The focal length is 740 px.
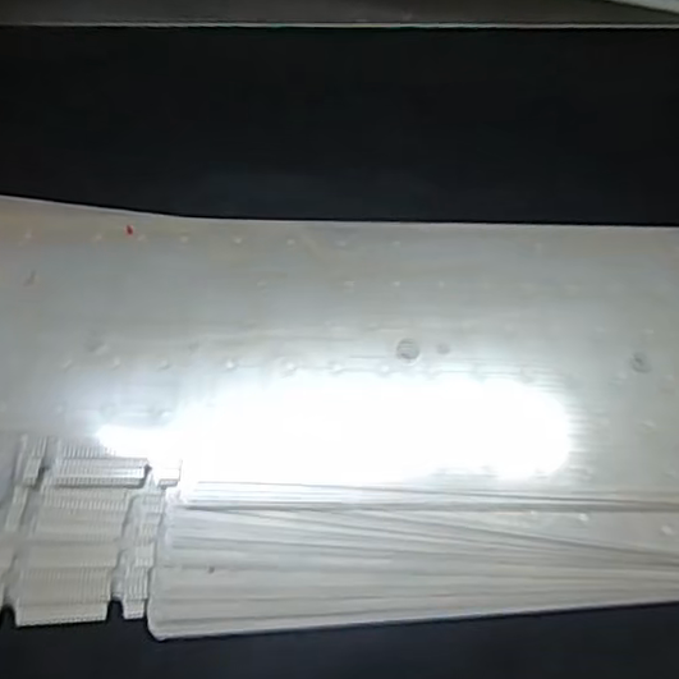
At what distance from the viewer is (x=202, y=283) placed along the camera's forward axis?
1.020 feet

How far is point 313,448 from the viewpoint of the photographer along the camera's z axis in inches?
11.28

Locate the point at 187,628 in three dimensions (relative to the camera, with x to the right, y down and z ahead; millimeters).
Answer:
(-54, 102, 281)

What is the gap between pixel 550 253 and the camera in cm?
31.3

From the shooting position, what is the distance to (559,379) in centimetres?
29.7

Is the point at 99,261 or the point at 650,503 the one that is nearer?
the point at 650,503

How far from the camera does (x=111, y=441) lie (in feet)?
0.95

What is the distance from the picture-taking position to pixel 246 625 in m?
0.28

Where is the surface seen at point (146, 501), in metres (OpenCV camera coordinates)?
(-0.072, 0.059, 0.287)

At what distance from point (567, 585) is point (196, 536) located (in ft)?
0.45

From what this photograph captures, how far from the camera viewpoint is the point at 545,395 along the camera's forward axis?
0.29m

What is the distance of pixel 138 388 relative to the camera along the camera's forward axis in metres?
0.29

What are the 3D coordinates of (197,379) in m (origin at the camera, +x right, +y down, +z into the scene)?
(-0.055, 0.014, 0.295)

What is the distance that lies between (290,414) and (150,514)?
2.47 inches

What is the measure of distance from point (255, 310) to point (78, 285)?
0.07 meters

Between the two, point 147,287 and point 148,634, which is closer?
point 148,634

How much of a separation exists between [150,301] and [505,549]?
6.63 inches

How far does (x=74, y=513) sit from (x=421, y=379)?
140 millimetres

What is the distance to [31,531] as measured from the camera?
11.37 inches

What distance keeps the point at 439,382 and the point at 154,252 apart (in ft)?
0.44

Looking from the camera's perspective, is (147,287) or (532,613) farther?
(147,287)
